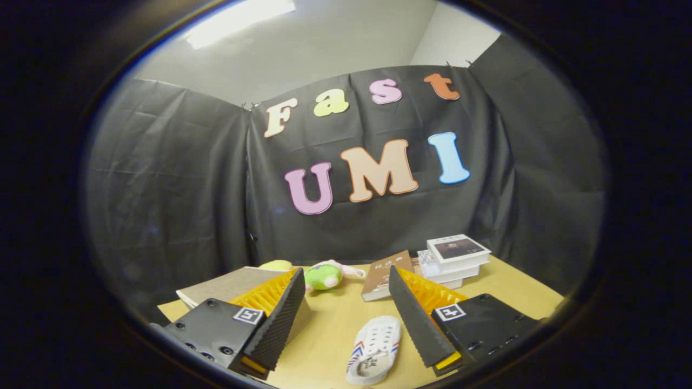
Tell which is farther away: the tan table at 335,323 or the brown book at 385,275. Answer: The brown book.
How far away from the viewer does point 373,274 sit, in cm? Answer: 58.4 cm.
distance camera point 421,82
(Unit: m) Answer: 0.869 m.
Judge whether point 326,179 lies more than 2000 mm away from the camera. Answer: No.
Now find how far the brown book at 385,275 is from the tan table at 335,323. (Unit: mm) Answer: 249 mm.
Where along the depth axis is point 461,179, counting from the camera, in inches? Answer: 32.2 in.
